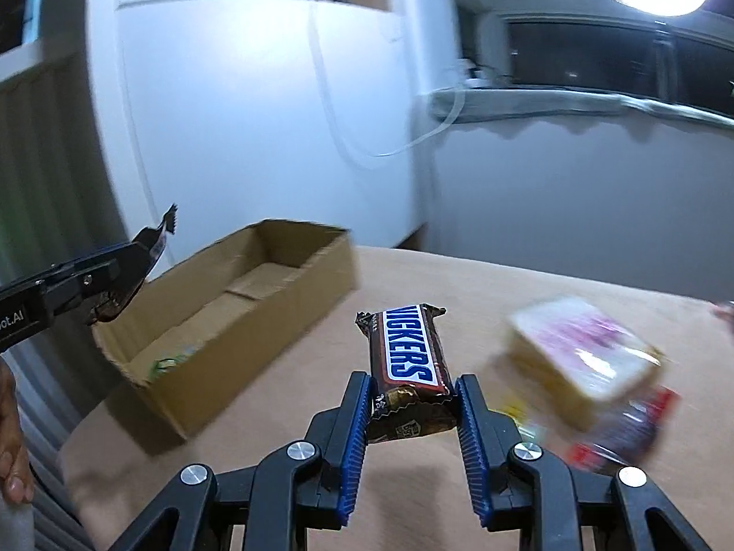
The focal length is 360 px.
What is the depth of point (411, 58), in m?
0.680
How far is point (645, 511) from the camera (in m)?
0.051
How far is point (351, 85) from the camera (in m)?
0.551
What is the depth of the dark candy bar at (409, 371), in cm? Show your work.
Physical size: about 2.4 cm
Opposite edges: (372, 376), (446, 367)
Apparent size = sqrt((446 - 372)^2 + (376 - 367)^2) = 75 px
Depth = focal length * physical size / apparent size = 360 * 2.4 / 75 = 11.5 cm
